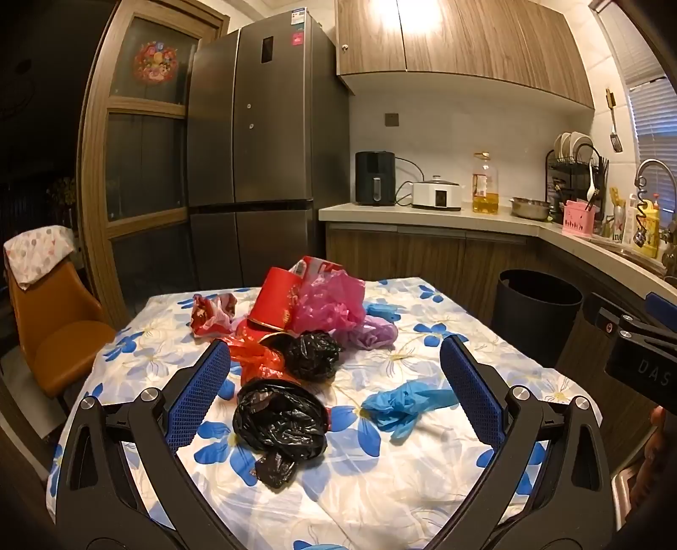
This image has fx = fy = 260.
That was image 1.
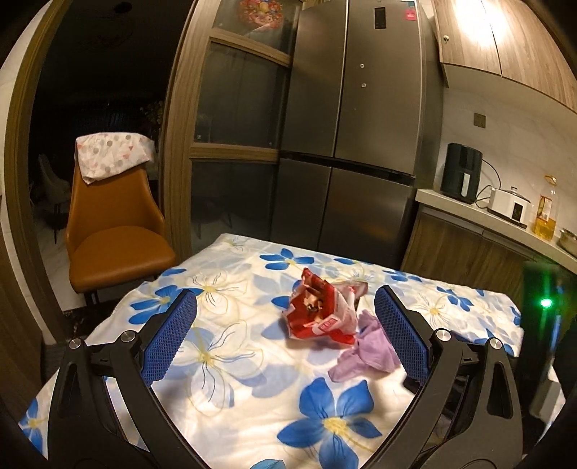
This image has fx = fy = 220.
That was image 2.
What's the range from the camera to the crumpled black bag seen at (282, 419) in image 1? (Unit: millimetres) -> 207
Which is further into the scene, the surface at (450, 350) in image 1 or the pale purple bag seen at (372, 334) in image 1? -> pale purple bag seen at (372, 334) in image 1
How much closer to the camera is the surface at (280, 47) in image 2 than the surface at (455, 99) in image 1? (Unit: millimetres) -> 241
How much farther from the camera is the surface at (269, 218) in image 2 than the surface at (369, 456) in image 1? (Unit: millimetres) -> 1157
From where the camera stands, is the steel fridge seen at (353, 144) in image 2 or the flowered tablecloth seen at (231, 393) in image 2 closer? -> flowered tablecloth
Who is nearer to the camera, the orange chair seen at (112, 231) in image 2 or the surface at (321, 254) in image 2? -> surface at (321, 254) in image 2
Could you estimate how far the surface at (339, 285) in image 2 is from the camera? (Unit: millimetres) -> 226
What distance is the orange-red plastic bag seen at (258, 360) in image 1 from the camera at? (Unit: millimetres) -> 261
